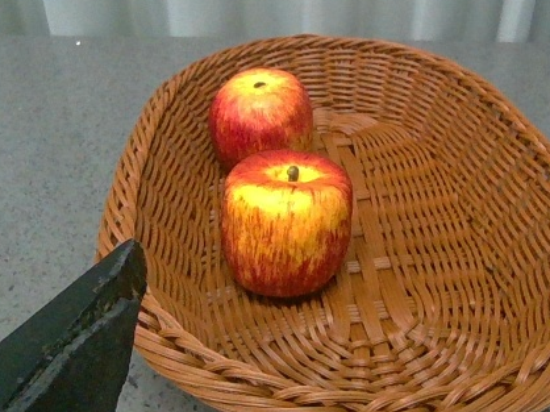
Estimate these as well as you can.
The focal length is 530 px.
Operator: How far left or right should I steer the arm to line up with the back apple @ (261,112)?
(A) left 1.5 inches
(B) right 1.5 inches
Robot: A
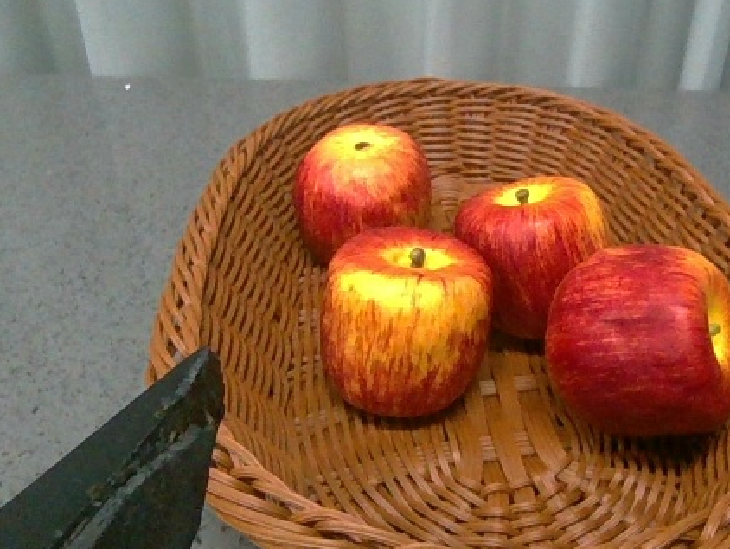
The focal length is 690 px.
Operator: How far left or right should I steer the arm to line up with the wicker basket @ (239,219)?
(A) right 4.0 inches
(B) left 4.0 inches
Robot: B
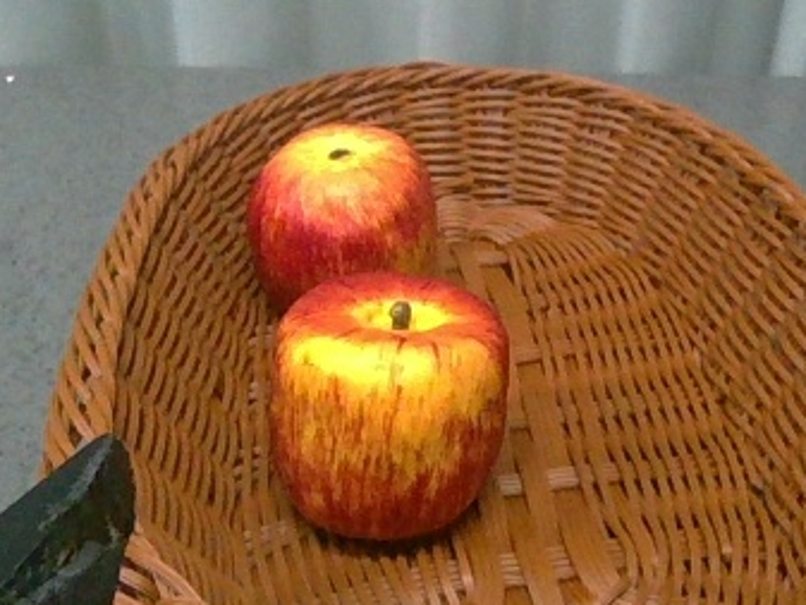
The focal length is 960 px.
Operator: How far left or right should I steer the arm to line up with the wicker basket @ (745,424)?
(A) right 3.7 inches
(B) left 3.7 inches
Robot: A
